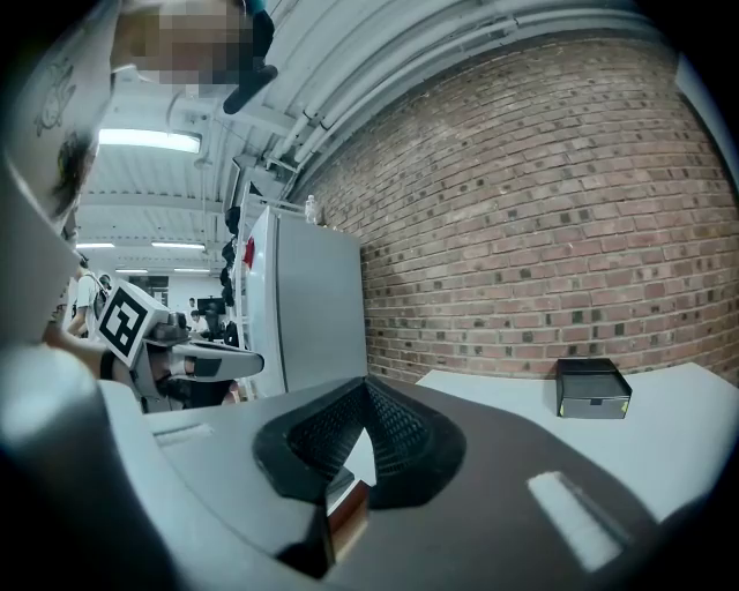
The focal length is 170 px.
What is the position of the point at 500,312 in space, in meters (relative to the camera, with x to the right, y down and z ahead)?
(0.514, 0.079, 0.583)

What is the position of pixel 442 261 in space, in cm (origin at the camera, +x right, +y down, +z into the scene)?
(33.8, -13.9, 75.1)

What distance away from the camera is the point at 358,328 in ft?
3.159

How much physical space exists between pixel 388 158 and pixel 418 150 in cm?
22.0

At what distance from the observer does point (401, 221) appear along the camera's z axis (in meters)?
0.902

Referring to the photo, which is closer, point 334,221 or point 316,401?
point 316,401

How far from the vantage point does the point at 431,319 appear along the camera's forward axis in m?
0.791

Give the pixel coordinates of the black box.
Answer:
[592,388]

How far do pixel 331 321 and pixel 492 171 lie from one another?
1008mm

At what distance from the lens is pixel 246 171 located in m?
1.486

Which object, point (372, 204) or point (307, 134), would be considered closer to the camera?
point (372, 204)

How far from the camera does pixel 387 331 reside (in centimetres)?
97.1

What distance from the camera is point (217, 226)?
285.0 cm

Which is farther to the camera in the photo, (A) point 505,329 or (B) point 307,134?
(B) point 307,134

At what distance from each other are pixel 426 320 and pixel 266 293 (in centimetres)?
71.4

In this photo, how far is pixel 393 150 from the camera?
3.029 ft

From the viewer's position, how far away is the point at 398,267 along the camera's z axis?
0.918 m

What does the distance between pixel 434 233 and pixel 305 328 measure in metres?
0.734
